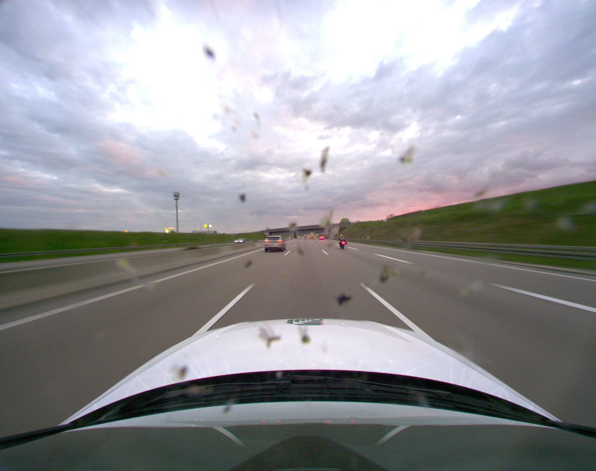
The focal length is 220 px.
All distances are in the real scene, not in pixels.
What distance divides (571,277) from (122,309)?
13422 millimetres

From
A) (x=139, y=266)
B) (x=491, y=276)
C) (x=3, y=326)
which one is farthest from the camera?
(x=139, y=266)

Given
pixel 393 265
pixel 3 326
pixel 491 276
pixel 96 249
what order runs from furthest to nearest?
pixel 96 249
pixel 393 265
pixel 491 276
pixel 3 326

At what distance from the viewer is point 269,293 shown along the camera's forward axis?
624 cm

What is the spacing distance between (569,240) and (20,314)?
22493 mm

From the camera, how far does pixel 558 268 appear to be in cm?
928

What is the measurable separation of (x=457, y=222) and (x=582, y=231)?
12960 mm

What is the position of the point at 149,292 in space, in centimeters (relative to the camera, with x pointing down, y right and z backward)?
(171, -453, -660)

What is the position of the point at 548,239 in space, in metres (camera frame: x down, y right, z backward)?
(0.34, 14.84, -13.46)

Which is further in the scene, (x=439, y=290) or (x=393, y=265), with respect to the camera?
(x=393, y=265)

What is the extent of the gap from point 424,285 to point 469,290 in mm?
1081

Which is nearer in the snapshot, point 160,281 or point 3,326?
point 3,326

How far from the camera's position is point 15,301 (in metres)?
5.00

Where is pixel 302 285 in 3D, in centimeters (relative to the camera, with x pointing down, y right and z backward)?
(163, 2, -721)

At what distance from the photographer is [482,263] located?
38.5 feet

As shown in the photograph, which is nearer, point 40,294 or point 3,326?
point 3,326

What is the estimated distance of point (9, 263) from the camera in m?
18.9

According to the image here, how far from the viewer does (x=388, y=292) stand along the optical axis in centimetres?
610

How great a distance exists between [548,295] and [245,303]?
7.52 meters

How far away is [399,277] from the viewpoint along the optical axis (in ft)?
27.1

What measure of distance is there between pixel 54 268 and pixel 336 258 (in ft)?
44.0

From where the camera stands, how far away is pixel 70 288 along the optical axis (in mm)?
6223

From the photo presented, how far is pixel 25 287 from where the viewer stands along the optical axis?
5293 millimetres
